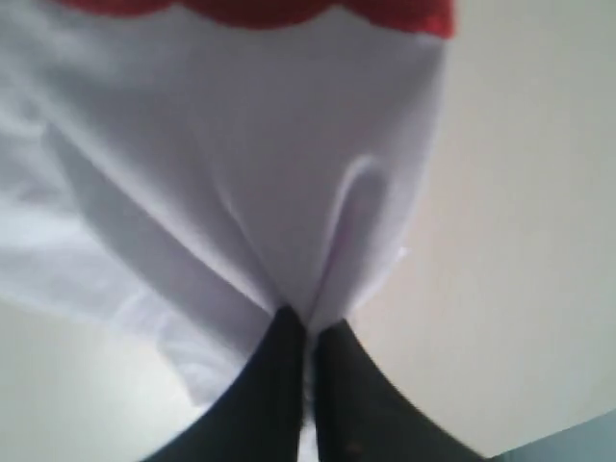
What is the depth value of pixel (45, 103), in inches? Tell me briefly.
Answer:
From where the picture was taken, pixel (45, 103) is about 7.6 inches away.
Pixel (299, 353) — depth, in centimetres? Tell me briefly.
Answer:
Measured from the camera, pixel (299, 353) is 9.4 centimetres away.
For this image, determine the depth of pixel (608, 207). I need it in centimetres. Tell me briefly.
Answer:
From the viewpoint of this photo, pixel (608, 207) is 36.3 centimetres away.
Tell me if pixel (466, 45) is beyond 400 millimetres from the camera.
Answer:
Nope
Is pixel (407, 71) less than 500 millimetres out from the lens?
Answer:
Yep
